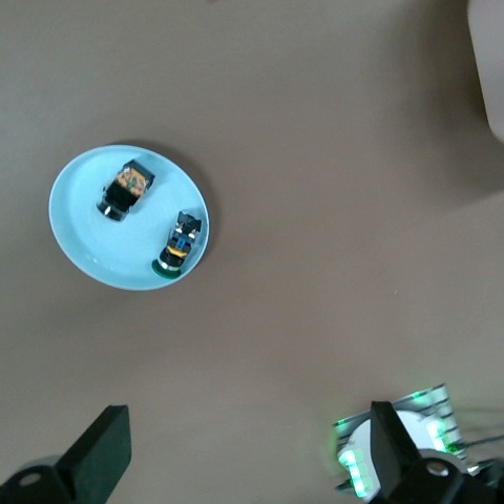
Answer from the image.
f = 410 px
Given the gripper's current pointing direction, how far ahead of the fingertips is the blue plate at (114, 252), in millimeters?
364 millimeters
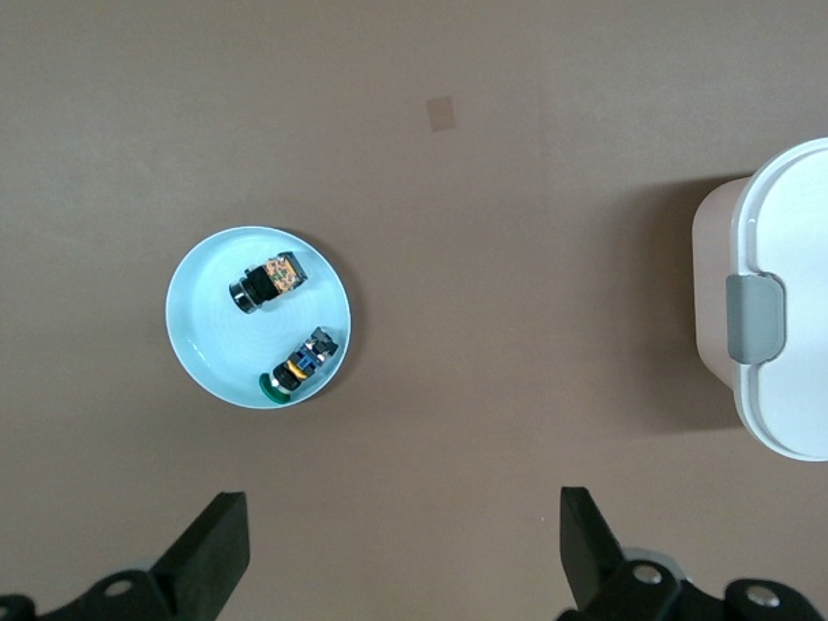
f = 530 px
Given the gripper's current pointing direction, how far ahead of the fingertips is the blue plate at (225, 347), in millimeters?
385 millimeters
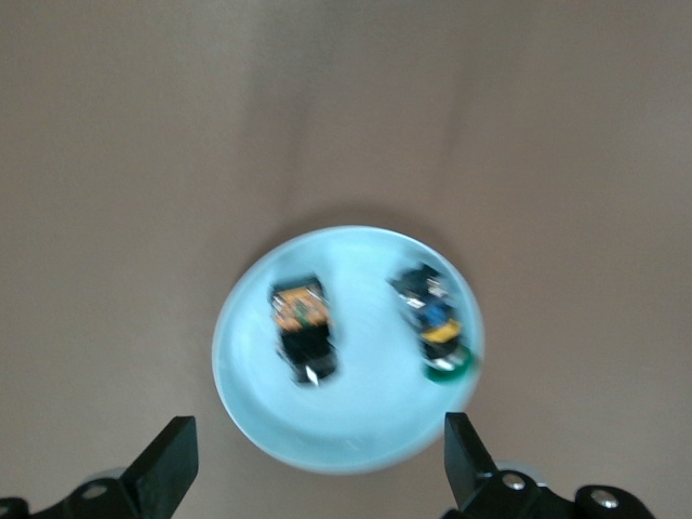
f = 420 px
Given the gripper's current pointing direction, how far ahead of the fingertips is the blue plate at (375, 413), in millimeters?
157 millimeters
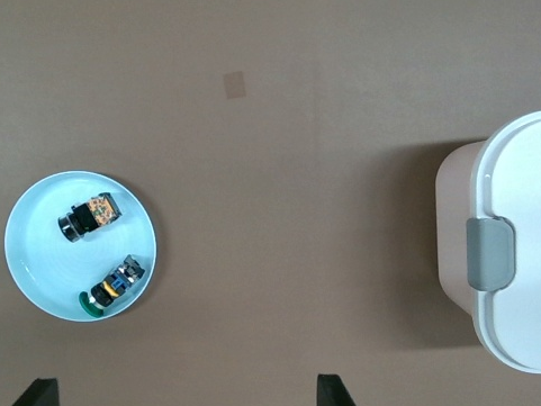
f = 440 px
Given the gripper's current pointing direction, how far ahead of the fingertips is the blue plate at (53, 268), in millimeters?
386 millimeters
